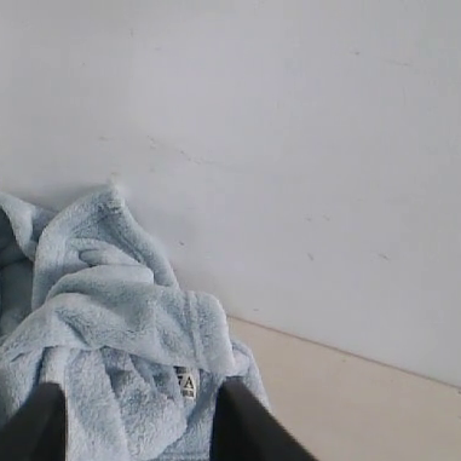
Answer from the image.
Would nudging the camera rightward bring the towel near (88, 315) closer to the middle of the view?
no

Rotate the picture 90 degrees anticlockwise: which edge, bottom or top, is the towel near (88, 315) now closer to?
bottom

